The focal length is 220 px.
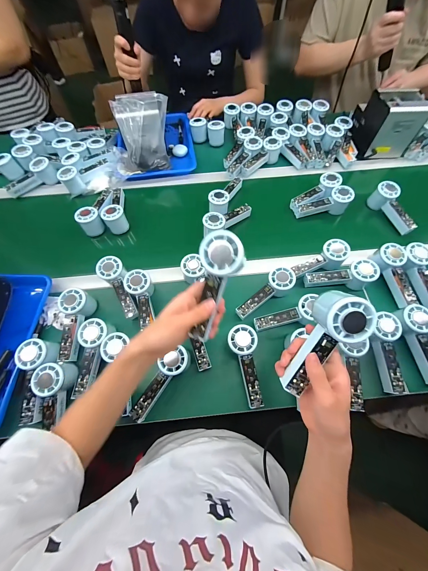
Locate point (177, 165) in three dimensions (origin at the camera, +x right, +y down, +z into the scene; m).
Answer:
(-0.118, -0.389, 0.722)

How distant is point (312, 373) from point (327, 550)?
0.247 metres

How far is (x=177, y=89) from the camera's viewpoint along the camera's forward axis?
0.941 m

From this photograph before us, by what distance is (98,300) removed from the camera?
539 millimetres

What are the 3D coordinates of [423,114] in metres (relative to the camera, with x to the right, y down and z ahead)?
(0.603, -0.491, 0.641)

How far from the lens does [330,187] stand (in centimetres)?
63.6

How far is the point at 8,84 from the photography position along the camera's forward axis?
818mm

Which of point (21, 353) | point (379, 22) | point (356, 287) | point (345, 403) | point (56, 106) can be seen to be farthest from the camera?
point (56, 106)

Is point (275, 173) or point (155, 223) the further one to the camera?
point (155, 223)

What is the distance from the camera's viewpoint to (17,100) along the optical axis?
86.0 cm

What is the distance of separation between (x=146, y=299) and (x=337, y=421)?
0.393 m

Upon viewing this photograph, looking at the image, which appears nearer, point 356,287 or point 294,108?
point 356,287

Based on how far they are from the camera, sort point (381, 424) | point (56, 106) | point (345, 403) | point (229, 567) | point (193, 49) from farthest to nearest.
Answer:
point (56, 106) > point (381, 424) > point (193, 49) > point (345, 403) > point (229, 567)

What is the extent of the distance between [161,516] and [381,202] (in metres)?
0.818

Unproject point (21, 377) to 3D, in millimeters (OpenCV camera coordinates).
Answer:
(-382, 184, 444)

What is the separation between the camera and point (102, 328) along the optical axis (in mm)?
451

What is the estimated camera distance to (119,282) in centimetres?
50.6

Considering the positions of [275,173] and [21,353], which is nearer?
[21,353]

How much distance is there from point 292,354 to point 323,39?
45.95 inches

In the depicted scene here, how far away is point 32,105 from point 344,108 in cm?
129.2

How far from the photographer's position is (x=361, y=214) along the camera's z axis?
2.374ft

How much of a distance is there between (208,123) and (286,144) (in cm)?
27.7

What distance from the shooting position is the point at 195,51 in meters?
0.814
